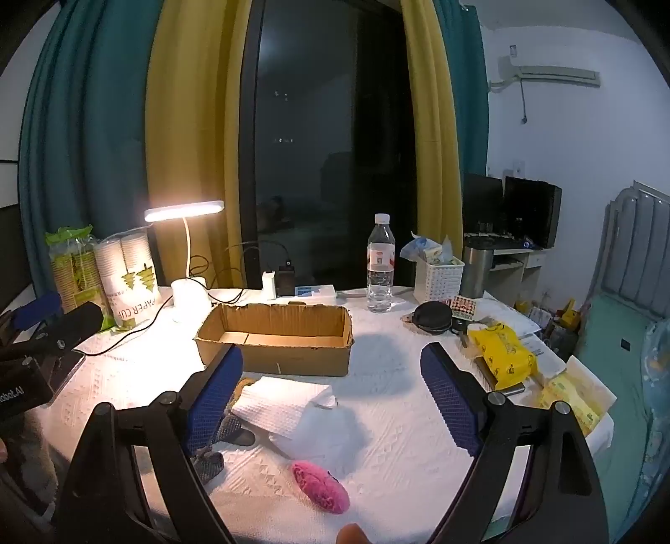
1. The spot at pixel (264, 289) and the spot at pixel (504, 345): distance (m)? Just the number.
0.522
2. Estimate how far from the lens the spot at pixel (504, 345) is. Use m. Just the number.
0.355
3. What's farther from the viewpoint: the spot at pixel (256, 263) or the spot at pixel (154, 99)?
spot at pixel (256, 263)
